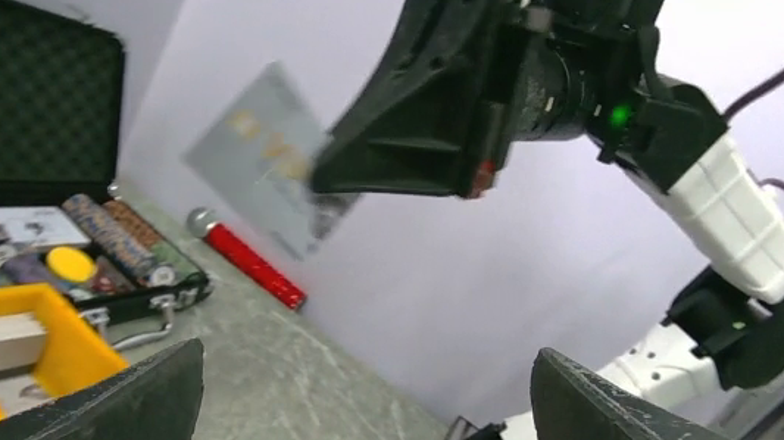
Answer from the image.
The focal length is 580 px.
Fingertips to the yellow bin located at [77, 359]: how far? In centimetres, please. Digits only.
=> 42.6
